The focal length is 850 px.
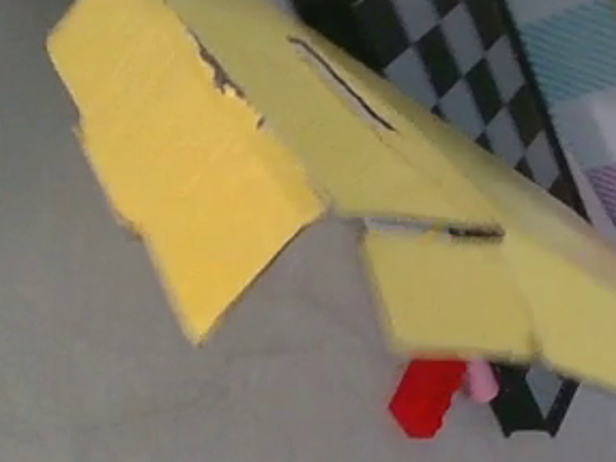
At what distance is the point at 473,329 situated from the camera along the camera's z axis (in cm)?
13.5

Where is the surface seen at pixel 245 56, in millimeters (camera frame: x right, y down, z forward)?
(-12, -36, 183)

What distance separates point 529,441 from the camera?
65.2 centimetres

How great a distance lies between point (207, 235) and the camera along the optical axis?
0.513 ft

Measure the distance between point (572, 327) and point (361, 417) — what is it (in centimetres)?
37.1

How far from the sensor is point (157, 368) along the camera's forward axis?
409 mm

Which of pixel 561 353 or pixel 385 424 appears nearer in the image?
pixel 561 353

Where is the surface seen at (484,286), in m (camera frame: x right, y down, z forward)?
(0.030, 0.009, 0.140)

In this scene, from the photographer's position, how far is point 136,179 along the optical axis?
178 mm

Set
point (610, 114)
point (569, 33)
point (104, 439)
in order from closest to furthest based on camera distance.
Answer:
point (104, 439), point (569, 33), point (610, 114)

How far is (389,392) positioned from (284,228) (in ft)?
1.341

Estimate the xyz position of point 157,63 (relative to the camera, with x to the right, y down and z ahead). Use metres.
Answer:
(-0.031, -0.035, 0.187)

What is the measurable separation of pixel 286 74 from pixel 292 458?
31.9 cm

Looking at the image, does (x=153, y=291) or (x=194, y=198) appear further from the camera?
(x=153, y=291)

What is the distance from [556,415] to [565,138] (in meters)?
0.312

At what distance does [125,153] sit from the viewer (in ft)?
0.604

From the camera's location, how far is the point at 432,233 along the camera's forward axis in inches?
5.62

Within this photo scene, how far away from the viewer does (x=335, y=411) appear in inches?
19.39

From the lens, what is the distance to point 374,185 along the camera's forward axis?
0.487 ft

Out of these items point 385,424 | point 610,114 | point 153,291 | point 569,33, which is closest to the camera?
point 153,291

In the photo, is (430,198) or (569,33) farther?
(569,33)

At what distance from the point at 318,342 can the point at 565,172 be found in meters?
0.293

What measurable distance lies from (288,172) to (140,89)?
5.6 centimetres
